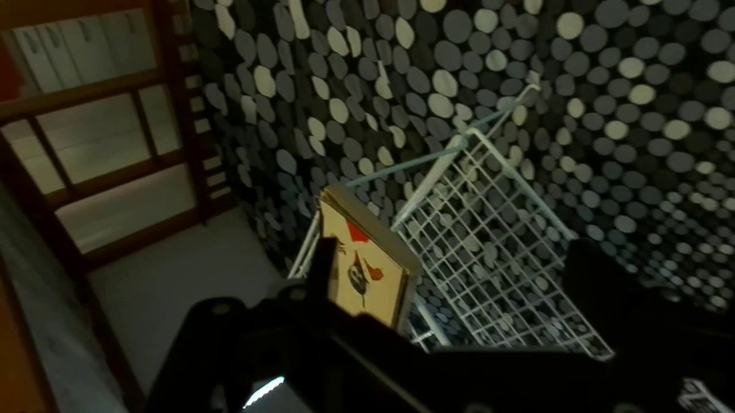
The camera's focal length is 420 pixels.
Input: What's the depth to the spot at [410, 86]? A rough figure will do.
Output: 71 centimetres from the camera.
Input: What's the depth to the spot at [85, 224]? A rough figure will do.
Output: 171 centimetres from the camera.
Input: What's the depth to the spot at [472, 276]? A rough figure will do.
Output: 80 centimetres from the camera.
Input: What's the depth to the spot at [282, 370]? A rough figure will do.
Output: 12 centimetres from the camera.
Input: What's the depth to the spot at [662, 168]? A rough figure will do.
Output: 47 centimetres from the camera.
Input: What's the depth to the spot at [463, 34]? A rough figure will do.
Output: 59 centimetres from the camera.
